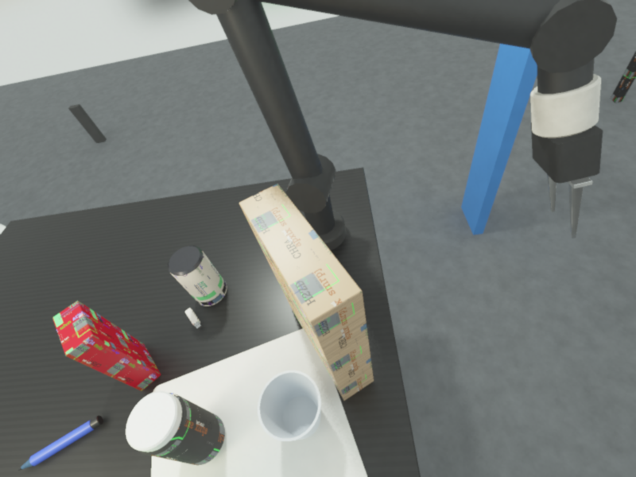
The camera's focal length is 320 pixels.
[INFO] measured depth of the jar at [175, 429]: 38.3 centimetres.
[INFO] real distance the jar at [175, 429] to the box at [314, 288]: 25.4 centimetres.
[INFO] depth excess of the plug at [193, 318] over the spot at [294, 388]: 13.6 centimetres.
[INFO] distance the spot at [218, 257] to the plug at [193, 318]: 15.5 centimetres.
[INFO] nearest pick (the box at [314, 288], the spot at [415, 412]): The box at [314, 288].
[INFO] distance from camera to the spot at [199, 453]: 44.1 centimetres.
[INFO] camera range to the spot at [368, 185]: 191.6 centimetres.
[INFO] the spot at [502, 54] range from camera: 108.8 centimetres.
